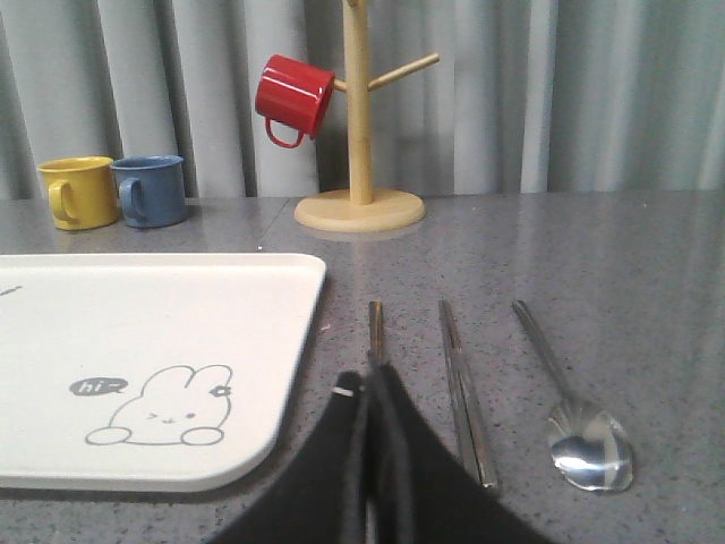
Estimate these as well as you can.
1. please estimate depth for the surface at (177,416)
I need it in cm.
29 cm.
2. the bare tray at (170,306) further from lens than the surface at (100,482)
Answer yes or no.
Yes.
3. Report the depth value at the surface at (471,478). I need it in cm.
8 cm.
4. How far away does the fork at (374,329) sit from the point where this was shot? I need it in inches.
15 in.
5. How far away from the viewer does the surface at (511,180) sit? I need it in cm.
71 cm.
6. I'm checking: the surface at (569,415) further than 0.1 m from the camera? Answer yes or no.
Yes.
